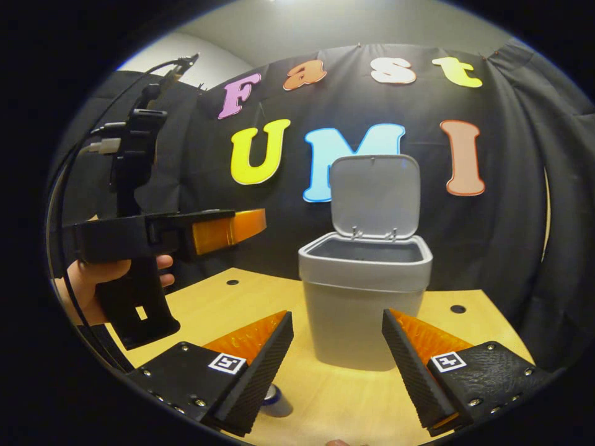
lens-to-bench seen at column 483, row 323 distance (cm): 29.2
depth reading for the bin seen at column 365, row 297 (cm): 23.7
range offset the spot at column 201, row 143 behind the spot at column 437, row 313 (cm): 47.3
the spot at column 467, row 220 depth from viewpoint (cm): 46.6
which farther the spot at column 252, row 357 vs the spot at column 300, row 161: spot at column 300, row 161
